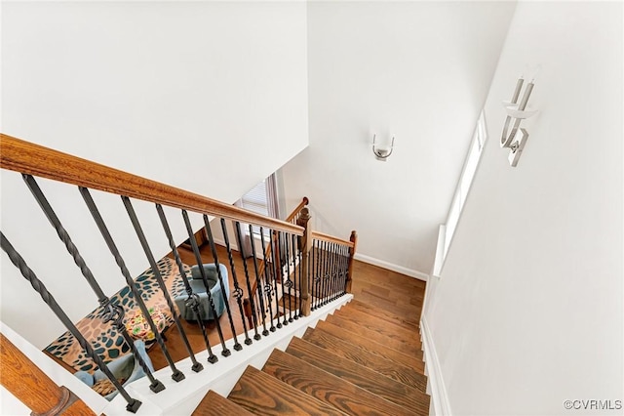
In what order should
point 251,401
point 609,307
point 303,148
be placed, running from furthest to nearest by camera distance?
point 303,148 → point 251,401 → point 609,307

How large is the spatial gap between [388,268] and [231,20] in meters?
3.90

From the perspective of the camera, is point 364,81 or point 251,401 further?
point 364,81

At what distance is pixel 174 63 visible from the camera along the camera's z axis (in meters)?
1.97

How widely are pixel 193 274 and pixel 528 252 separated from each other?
4181 millimetres

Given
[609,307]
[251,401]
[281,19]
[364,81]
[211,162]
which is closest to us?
[609,307]

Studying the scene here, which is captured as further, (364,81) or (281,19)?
(364,81)

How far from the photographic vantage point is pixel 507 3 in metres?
2.65

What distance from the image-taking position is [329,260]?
3.26 metres

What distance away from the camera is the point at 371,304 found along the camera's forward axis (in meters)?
4.33

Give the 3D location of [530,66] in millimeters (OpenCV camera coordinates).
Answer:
(1104, -710, 1562)

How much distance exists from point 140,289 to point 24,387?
13.7ft

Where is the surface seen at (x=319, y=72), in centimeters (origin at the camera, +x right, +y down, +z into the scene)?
(9, -163, 373)

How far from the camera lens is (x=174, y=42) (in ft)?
6.34

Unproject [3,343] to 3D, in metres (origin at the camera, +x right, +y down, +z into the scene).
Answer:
(-0.60, 0.26, 0.60)

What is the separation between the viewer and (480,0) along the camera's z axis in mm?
2736

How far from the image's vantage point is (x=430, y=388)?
2.08m

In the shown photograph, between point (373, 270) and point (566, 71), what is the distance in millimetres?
4108

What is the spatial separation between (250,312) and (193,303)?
2.03m

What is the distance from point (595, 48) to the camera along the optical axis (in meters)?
0.85

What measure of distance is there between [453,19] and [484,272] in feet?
8.36

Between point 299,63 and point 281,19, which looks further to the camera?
point 299,63

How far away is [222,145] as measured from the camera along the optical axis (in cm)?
258
